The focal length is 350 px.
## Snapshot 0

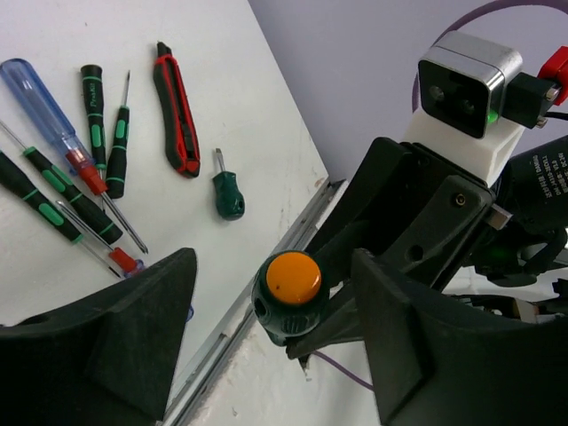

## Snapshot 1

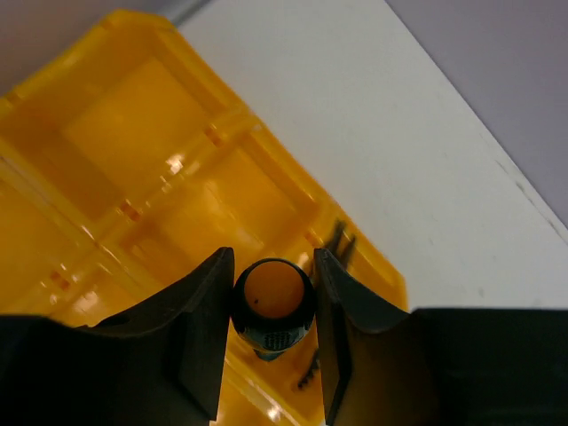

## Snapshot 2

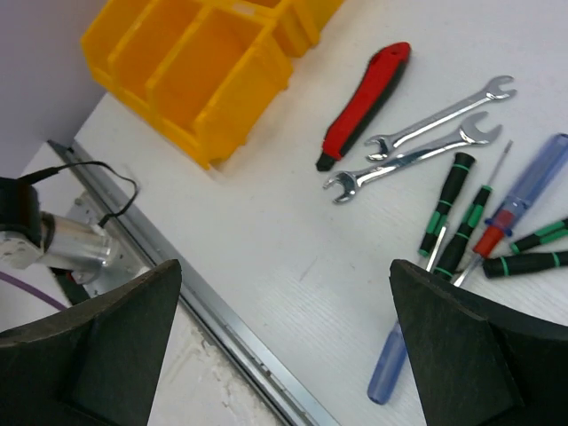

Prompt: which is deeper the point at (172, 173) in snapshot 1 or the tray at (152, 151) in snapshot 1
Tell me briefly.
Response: The tray at (152, 151) in snapshot 1, by depth.

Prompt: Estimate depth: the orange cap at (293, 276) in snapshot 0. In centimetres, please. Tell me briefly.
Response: Maybe 13.3 cm.

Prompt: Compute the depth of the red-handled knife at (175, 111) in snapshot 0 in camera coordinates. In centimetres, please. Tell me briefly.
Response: It's about 38.6 cm away.

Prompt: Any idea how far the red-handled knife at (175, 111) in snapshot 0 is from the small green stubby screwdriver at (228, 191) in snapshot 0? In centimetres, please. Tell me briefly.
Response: About 10.7 cm, straight-line.

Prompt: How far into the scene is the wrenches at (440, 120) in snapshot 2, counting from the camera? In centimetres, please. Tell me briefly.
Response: 34.1 cm from the camera.

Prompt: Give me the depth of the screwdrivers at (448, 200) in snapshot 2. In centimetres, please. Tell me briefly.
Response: 30.5 cm, roughly.

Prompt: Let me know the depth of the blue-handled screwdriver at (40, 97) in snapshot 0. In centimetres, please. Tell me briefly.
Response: It's about 27.4 cm away.

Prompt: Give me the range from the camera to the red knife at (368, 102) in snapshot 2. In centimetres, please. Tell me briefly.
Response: 36.1 cm or so.

